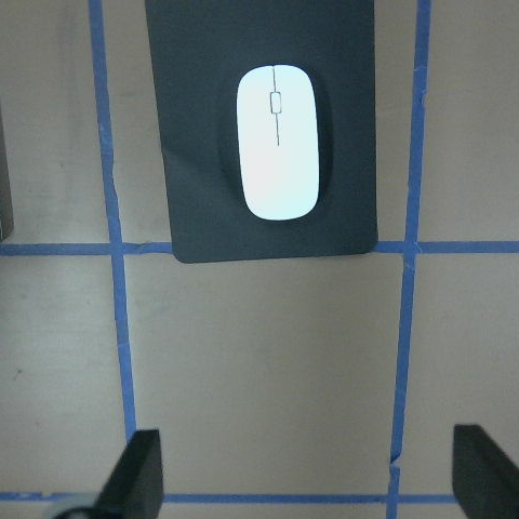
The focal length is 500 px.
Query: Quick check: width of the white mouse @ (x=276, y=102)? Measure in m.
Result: Close to 0.058 m.
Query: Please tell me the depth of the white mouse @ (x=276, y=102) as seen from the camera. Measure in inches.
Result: Approximately 14.3 in.
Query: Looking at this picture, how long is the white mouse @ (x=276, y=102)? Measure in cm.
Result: My estimate is 11.2 cm.
